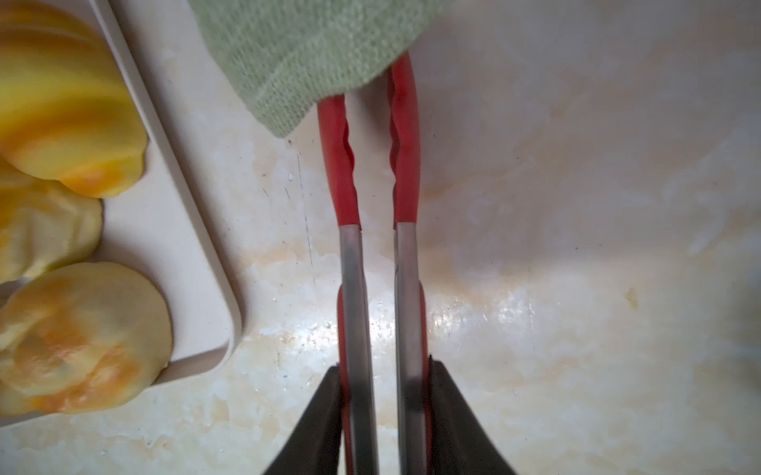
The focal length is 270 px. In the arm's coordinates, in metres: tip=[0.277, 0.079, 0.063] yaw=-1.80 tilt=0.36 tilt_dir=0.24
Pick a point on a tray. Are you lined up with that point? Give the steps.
Tray: at (154, 238)
Where the gripper would land: (384, 385)
Error right in the image ≈ -0.154 m
Error up in the image ≈ 0.036 m
Image right, in the arm's axes = (cos(yaw), sin(yaw)) = (cos(-1.80), sin(-1.80)) = (-0.227, -0.974)
Image up, in the arm's axes = (-sin(yaw), cos(yaw)) = (0.974, -0.227)
Move = error right × image right + error up × image up = -0.154 × (-0.227, -0.974) + 0.036 × (0.974, -0.227) = (0.070, 0.142) m
Goal = tip + move = (0.277, 0.079) + (0.070, 0.142) = (0.347, 0.221) m
Distance to move = √(0.070² + 0.142²) = 0.158 m
Lined up (within 0.02 m)? 0.158 ≥ 0.02, so no
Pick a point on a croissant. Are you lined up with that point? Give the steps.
Croissant: at (85, 329)
Where the gripper would land: (384, 385)
Error right in the image ≈ -0.162 m
Error up in the image ≈ -0.004 m
Image right, in the arm's axes = (cos(yaw), sin(yaw)) = (cos(-1.80), sin(-1.80)) = (-0.227, -0.974)
Image up, in the arm's axes = (-sin(yaw), cos(yaw)) = (0.974, -0.227)
Move = error right × image right + error up × image up = -0.162 × (-0.227, -0.974) + (-0.004) × (0.974, -0.227) = (0.033, 0.159) m
Goal = tip + move = (0.277, 0.079) + (0.033, 0.159) = (0.310, 0.238) m
Distance to move = √(0.033² + 0.159²) = 0.162 m
Lined up (within 0.02 m)? 0.162 ≥ 0.02, so no
